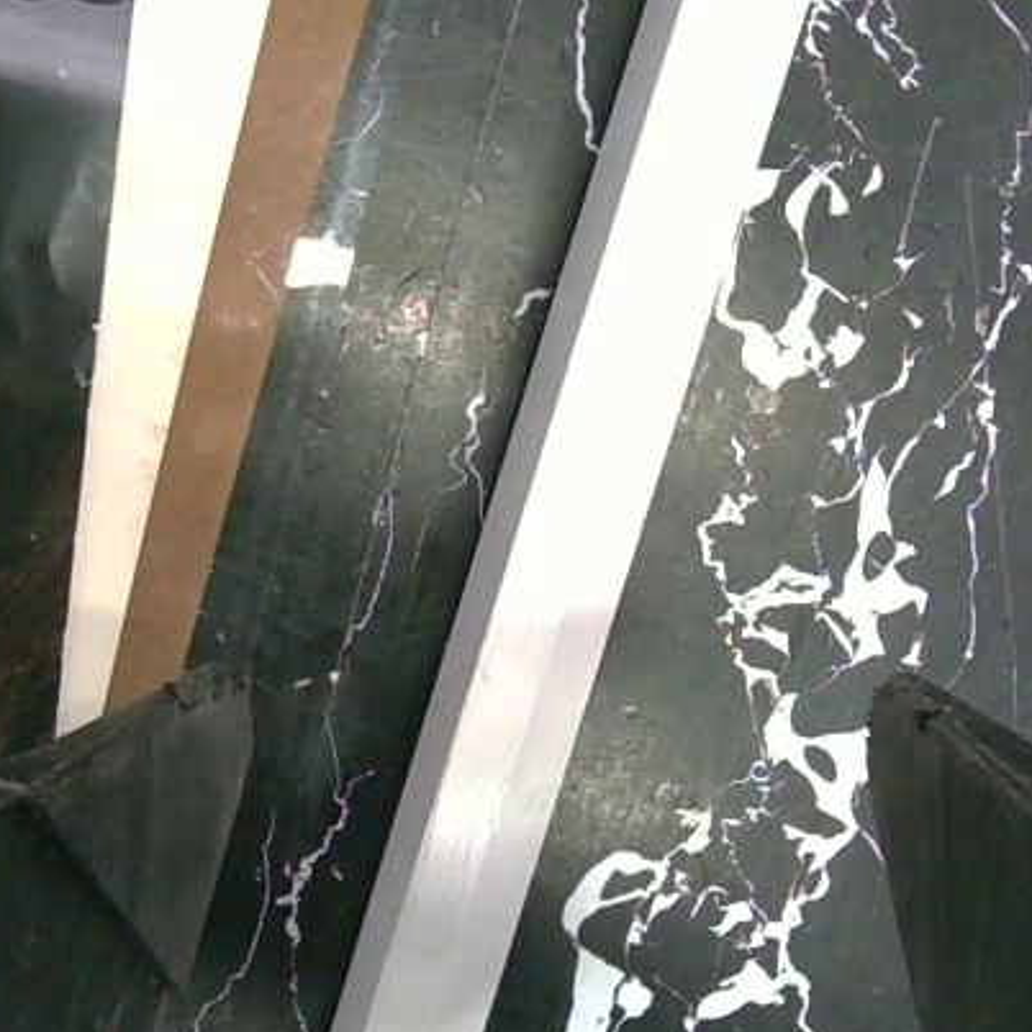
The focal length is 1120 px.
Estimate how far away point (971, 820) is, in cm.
10.8
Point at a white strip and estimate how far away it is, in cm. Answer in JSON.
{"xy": [586, 391], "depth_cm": 18.9}
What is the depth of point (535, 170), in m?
0.188
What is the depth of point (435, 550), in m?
0.194
